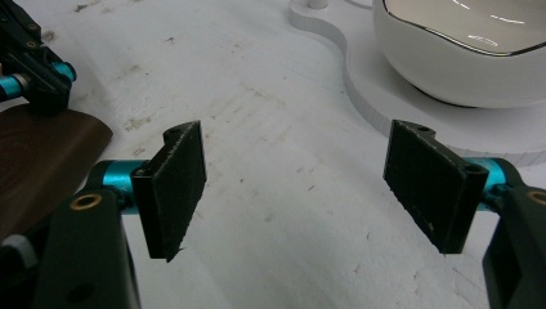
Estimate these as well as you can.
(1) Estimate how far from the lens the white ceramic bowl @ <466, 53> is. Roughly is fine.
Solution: 13 cm.
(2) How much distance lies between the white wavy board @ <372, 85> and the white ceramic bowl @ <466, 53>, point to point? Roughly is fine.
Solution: 7 cm.
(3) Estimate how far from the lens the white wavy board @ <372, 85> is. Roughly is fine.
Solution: 20 cm.
